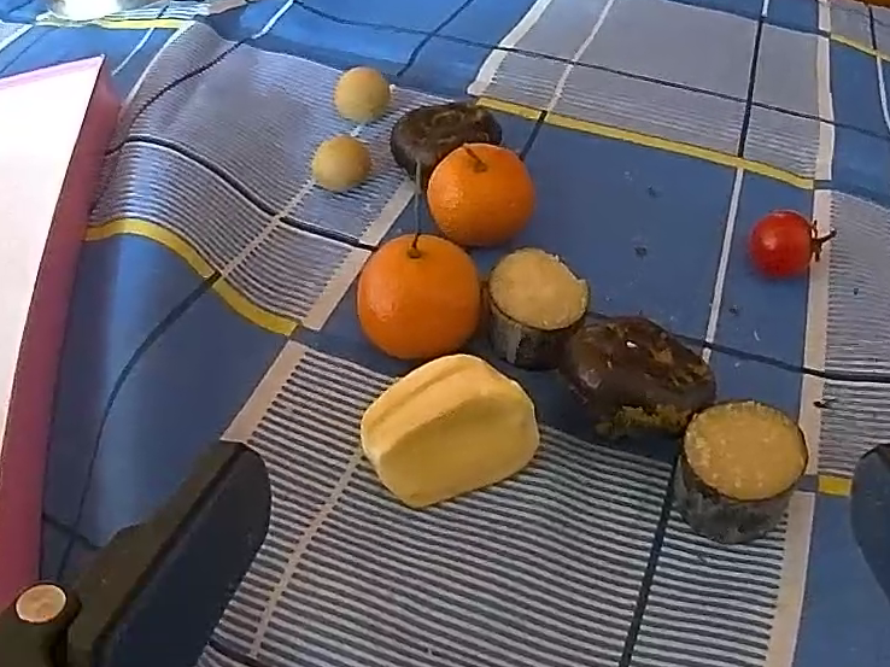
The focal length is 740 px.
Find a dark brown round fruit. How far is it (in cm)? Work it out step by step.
Pixel: (437, 132)
Edges: (395, 161), (485, 109)
Apparent size = sqrt((485 - 395)**2 + (161 - 109)**2) = 104 px
Actual size ~ 4.3 cm
Depth = focal length * actual size / apparent size = 740 * 4.3 / 104 = 30.6 cm
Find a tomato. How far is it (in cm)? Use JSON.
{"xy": [785, 240], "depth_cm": 27.5}
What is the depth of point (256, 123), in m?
0.320
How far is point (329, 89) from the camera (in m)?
0.347
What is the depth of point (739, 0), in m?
0.455
